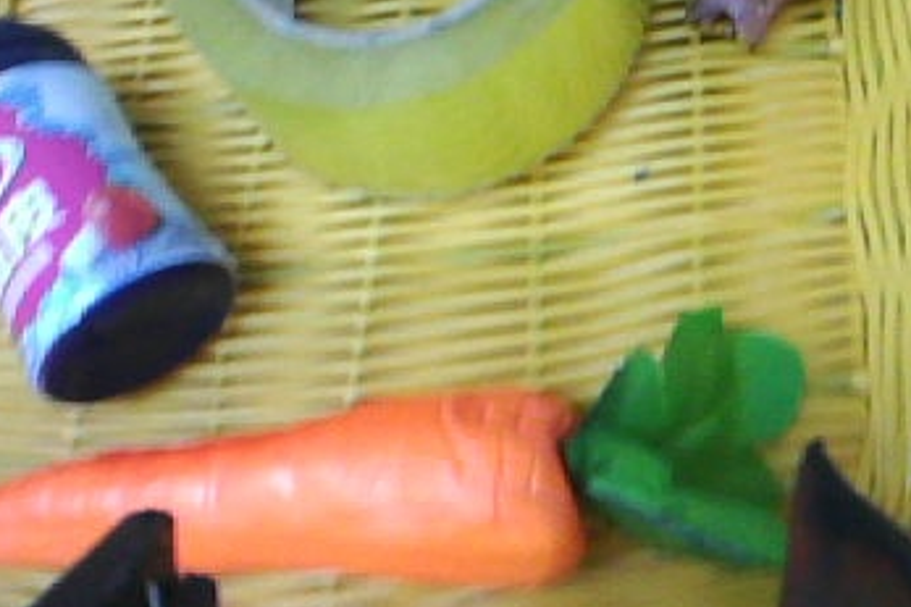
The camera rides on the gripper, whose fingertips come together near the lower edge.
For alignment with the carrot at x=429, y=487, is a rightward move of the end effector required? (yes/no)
no
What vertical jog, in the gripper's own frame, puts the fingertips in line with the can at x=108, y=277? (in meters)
0.03 down
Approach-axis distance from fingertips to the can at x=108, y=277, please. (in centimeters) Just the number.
14
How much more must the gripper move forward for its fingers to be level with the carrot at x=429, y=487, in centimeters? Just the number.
12
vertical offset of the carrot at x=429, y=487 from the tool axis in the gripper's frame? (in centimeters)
6 down
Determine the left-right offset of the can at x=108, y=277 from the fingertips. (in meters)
0.08 left
